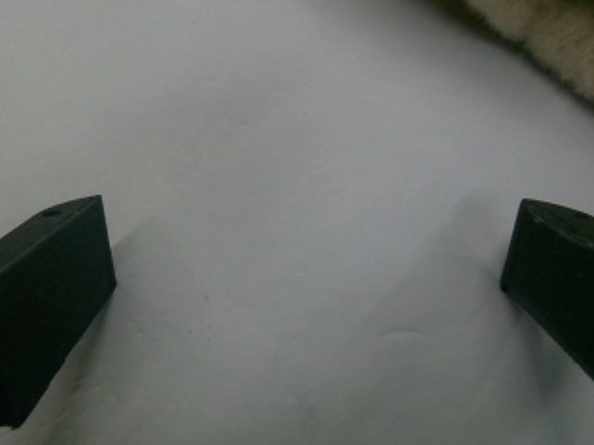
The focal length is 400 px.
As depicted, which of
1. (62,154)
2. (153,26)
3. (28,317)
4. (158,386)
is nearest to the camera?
(28,317)

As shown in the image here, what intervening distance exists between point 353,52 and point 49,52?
0.311 ft

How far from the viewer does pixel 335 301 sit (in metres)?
0.09

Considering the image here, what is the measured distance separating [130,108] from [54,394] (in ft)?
0.25

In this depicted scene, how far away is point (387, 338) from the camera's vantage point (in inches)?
3.60

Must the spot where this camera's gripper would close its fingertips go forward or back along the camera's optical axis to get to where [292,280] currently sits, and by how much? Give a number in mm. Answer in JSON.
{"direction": "back", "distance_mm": 17}

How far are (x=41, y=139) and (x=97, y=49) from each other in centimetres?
3.5

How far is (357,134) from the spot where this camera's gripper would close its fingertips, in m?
0.03

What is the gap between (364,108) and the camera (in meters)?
0.12

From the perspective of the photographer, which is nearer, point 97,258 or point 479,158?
point 97,258

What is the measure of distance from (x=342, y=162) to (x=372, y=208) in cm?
1.6

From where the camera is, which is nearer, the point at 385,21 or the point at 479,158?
the point at 479,158

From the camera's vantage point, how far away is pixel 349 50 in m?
0.13

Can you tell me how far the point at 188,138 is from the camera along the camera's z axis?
11.0 cm

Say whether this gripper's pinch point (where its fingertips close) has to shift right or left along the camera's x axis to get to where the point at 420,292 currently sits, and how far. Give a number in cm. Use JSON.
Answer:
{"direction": "right", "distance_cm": 2.3}

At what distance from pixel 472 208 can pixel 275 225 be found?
2.06 inches

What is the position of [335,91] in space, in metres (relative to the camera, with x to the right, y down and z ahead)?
(0.011, -0.039, 0.121)

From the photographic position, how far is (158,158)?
10.7cm

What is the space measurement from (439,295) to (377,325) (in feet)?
0.06

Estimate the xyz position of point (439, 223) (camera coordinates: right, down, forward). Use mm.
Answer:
(36, 0, 105)

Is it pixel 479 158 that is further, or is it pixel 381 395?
pixel 479 158

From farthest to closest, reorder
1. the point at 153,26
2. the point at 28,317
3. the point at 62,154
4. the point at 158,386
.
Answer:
the point at 153,26
the point at 62,154
the point at 158,386
the point at 28,317

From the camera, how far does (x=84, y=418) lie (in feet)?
0.26

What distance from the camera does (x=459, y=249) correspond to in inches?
4.03

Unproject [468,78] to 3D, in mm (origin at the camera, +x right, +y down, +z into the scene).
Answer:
(54, -45, 127)

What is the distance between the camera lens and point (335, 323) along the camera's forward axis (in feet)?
0.30

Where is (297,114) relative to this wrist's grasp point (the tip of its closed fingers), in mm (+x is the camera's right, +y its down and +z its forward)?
(-6, -38, 4)
